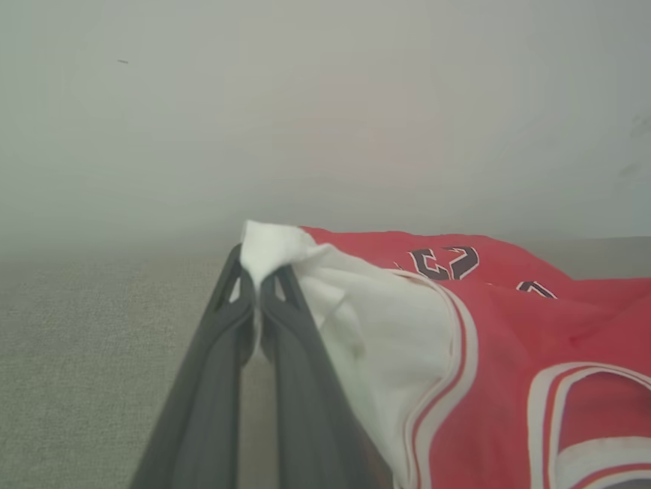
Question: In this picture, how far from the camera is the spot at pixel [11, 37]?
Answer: around 34.9cm

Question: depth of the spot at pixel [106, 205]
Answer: around 49.5cm

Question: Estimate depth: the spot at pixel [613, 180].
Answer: around 67.4cm

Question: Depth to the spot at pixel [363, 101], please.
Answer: around 49.3cm

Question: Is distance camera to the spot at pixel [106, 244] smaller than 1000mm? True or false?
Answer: true

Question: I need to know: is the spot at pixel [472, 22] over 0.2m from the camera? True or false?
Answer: true

